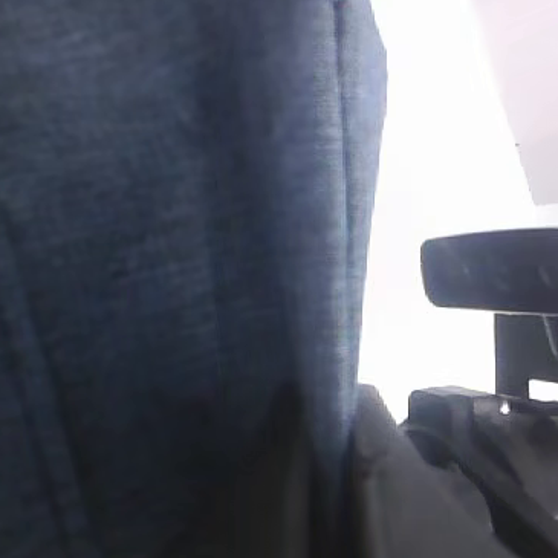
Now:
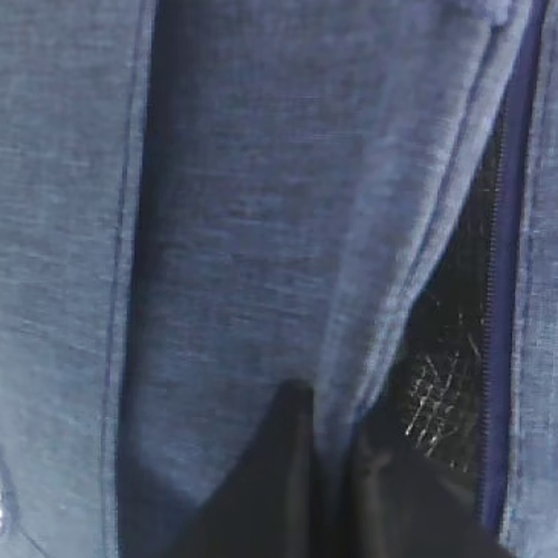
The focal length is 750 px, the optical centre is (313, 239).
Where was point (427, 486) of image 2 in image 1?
on the gripper
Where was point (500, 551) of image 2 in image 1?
on the gripper
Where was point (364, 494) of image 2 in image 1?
on the gripper
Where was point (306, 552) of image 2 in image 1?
on the gripper
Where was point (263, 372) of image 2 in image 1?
moved
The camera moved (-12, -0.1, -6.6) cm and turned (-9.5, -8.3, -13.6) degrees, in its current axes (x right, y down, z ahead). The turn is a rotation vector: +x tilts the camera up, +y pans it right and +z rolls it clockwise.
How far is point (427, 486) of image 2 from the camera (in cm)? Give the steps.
Same point in image 1: it moves with the camera, so can't triangulate
Depth ≈ 8.6 cm
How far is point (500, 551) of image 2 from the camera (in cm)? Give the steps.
Same point in image 1: it moves with the camera, so can't triangulate
Depth ≈ 7.4 cm
